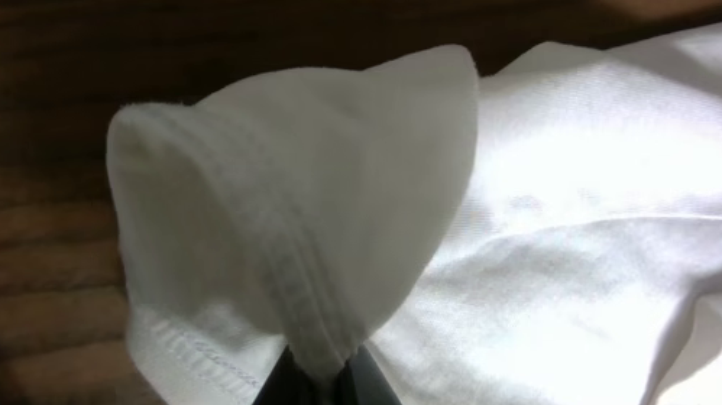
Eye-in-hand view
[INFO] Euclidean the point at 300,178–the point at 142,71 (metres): 0.04
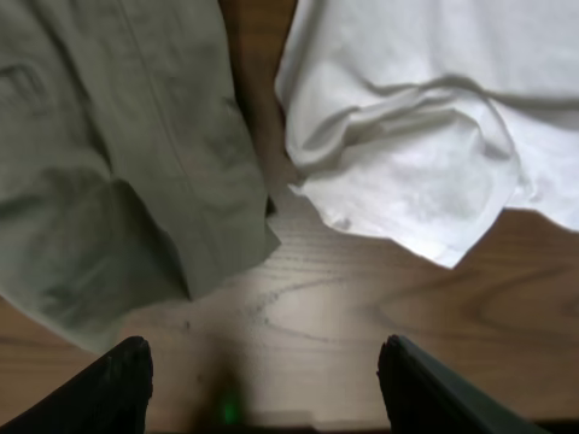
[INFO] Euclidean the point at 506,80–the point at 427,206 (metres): 0.11
